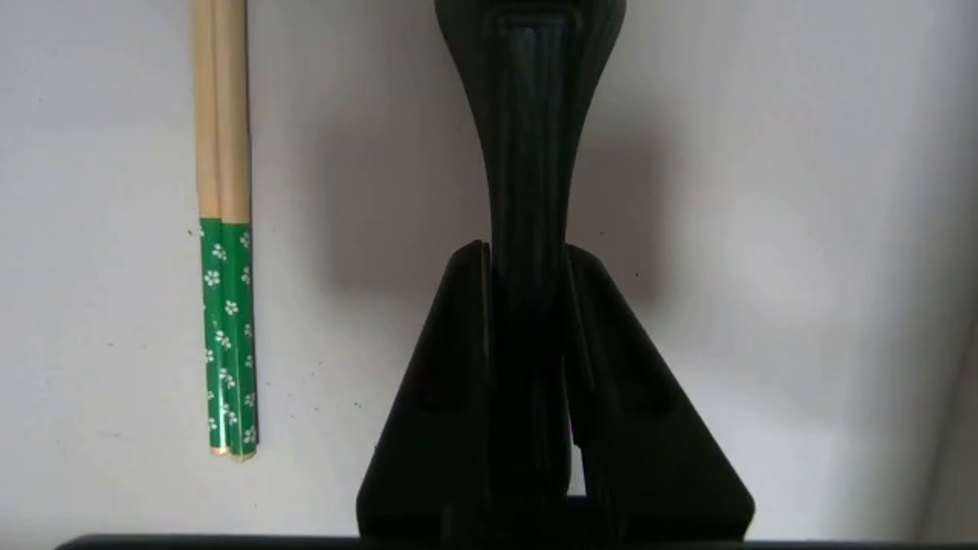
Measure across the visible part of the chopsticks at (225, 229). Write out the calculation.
Physical size ≈ 1.3 cm
Edges: (202, 230), (251, 229)
Size in pixels = sqrt((251 - 202)^2 + (230 - 229)^2) = 49 px
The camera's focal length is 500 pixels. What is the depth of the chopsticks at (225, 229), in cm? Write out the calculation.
Distance from the camera = focal length * physical size / size in pixels = 500 * 1.3 / 49 = 13.3 cm
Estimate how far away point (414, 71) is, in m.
0.137
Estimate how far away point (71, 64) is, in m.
0.138
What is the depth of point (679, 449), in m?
0.072
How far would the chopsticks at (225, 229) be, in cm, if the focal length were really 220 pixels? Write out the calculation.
Distance from the camera = focal length * physical size / size in pixels = 220 * 1.3 / 49 = 5.8 cm
